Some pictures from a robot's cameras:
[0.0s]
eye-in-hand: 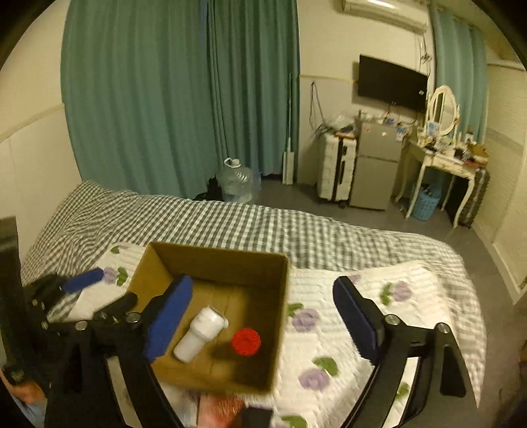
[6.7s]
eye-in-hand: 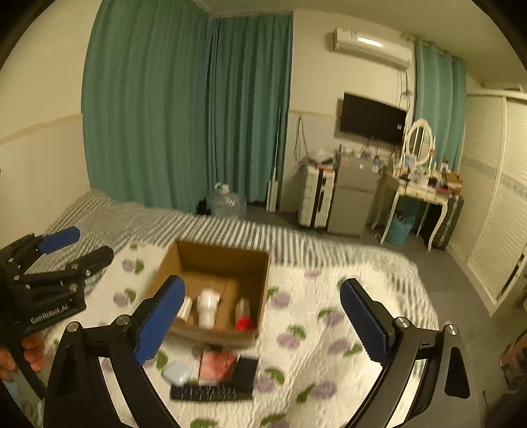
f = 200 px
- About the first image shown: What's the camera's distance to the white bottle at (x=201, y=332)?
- About 0.228 meters.
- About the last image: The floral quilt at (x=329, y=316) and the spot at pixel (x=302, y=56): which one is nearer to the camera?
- The floral quilt at (x=329, y=316).
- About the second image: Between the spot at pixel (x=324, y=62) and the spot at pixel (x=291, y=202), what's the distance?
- About 1.466 meters.
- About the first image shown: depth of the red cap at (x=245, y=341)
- About 0.219 meters.
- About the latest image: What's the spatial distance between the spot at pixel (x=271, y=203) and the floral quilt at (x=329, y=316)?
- About 1.782 meters.
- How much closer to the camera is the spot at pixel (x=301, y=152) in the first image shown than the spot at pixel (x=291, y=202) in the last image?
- 0.307 meters.
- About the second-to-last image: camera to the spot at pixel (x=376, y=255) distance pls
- About 0.350 meters.
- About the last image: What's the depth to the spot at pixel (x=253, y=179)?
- About 2.021 meters.
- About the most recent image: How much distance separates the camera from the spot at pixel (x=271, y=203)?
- About 2.100 meters.
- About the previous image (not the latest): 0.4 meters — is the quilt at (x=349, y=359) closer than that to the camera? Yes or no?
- Yes.
